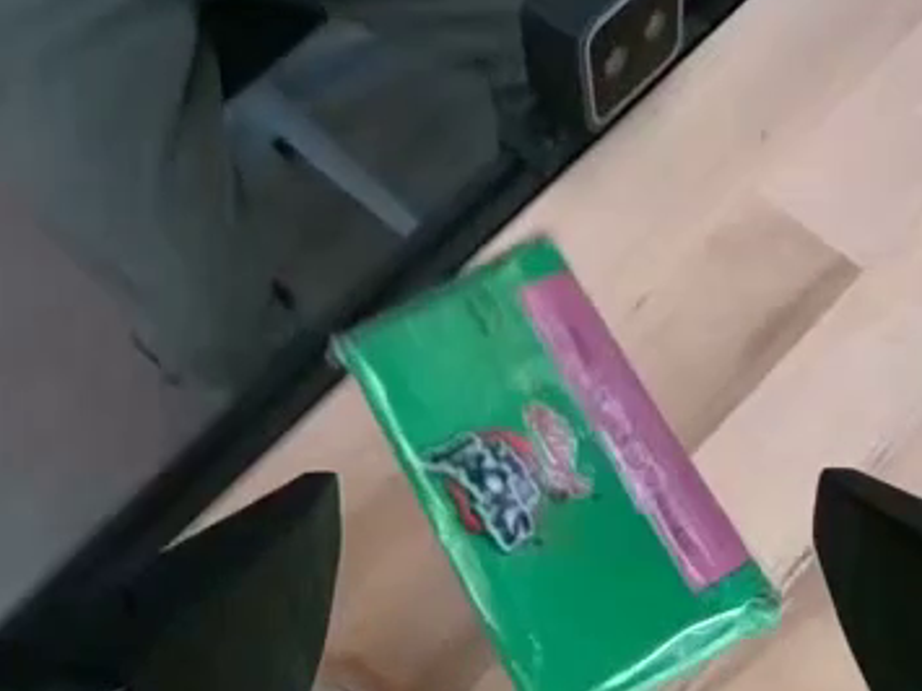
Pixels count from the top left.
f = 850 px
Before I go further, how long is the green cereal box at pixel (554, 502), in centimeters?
7.4 centimeters.
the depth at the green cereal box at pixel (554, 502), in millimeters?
135 millimeters.
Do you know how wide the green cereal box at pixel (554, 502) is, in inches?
1.6 inches.
